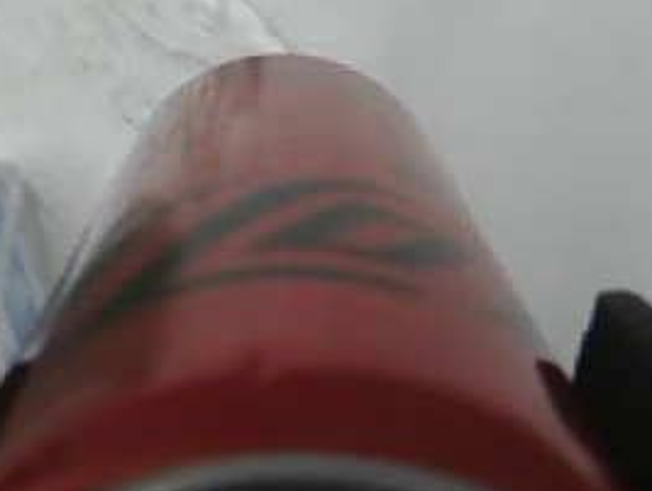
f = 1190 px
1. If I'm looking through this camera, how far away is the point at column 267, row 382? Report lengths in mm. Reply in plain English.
The range from the camera to the point at column 267, row 382 is 78 mm.
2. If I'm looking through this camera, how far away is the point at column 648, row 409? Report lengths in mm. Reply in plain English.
The range from the camera to the point at column 648, row 409 is 100 mm.
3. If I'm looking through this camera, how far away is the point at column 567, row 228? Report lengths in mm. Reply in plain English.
The range from the camera to the point at column 567, row 228 is 353 mm.
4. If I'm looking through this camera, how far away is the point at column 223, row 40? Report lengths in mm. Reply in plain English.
The range from the camera to the point at column 223, row 40 is 337 mm.
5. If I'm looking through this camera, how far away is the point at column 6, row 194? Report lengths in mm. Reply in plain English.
The range from the camera to the point at column 6, row 194 is 326 mm.
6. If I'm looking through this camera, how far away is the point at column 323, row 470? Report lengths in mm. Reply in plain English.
The range from the camera to the point at column 323, row 470 is 74 mm.
